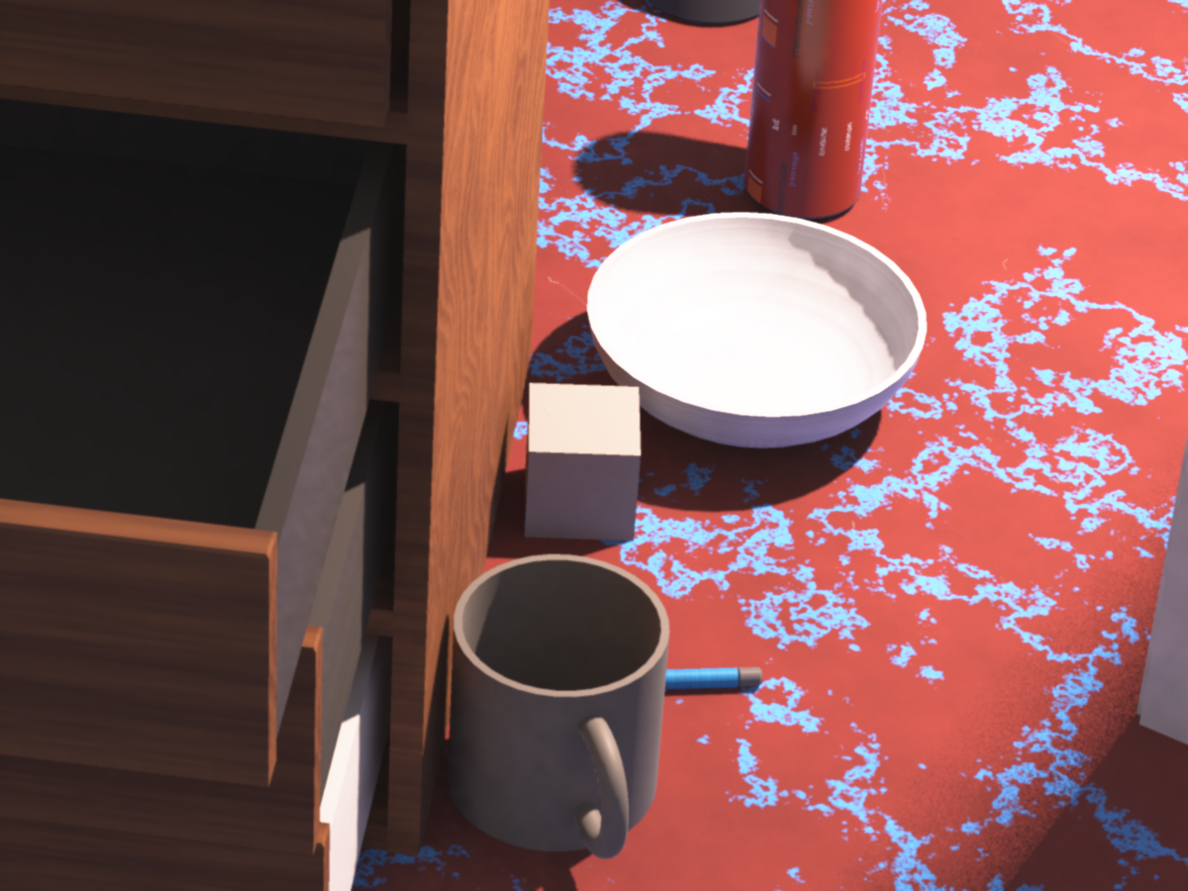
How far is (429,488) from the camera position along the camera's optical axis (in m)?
1.389

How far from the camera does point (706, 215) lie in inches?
68.99

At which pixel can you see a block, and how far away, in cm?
(582, 461), 161.9 cm

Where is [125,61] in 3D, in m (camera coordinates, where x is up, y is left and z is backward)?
(0.121, 0.147, -1.282)

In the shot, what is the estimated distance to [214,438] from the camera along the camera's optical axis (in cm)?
132.4

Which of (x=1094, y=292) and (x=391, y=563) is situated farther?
(x=1094, y=292)

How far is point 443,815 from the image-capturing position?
1.514m

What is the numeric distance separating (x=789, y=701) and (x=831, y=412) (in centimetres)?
13.8

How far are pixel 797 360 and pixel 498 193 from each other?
270 millimetres

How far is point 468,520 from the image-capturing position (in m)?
1.538

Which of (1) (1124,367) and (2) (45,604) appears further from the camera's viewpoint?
(1) (1124,367)

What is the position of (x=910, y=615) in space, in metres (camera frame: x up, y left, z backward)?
(-0.067, -0.126, -1.617)

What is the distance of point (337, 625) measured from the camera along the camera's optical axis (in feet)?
4.375

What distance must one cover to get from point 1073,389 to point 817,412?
146 mm

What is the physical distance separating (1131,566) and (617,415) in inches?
8.54

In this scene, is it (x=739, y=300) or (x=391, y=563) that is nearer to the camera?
(x=391, y=563)

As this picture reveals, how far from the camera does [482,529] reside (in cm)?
160.1

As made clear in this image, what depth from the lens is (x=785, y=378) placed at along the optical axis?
1.727 meters
